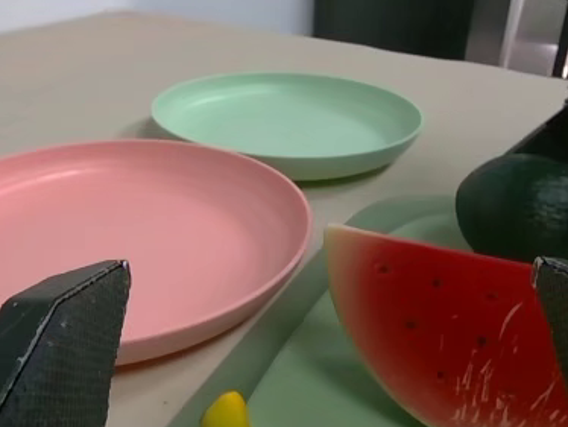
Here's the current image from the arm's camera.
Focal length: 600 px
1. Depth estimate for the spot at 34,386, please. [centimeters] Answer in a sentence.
It's roughly 6.5 centimeters from the lens.
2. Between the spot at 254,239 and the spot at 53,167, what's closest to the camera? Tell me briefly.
The spot at 254,239, it seems.
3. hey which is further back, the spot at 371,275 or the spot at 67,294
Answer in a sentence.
I think the spot at 371,275.
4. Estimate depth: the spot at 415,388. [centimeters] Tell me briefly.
Roughly 17.7 centimeters.
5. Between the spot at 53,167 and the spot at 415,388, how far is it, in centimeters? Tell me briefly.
Looks like 25.6 centimeters.
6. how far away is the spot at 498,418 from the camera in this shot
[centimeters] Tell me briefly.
16.9 centimeters.
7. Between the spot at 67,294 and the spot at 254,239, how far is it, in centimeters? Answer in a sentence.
They're about 21.5 centimeters apart.
